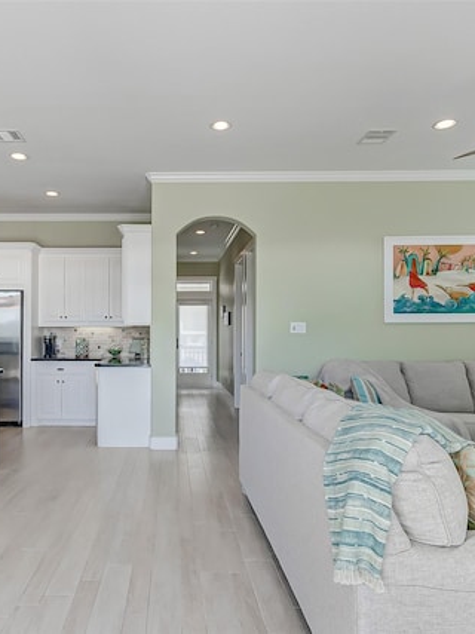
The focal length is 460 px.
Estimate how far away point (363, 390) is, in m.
3.92
